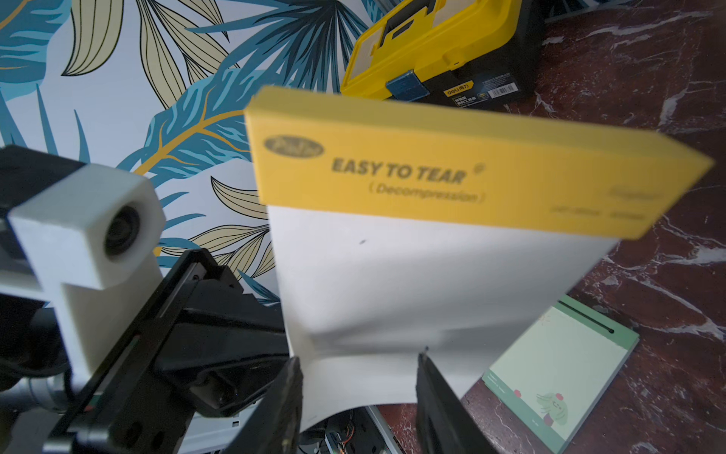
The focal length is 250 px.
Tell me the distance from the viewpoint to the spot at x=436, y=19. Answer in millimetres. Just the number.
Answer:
390
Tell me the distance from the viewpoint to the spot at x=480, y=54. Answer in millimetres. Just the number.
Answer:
367
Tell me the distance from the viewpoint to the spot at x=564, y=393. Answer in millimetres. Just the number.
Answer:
279
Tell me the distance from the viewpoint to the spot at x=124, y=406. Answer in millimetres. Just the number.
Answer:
98
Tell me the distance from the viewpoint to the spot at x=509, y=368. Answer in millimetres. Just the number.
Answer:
321
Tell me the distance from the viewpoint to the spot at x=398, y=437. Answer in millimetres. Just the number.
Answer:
411
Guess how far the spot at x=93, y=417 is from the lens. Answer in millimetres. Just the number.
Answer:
95
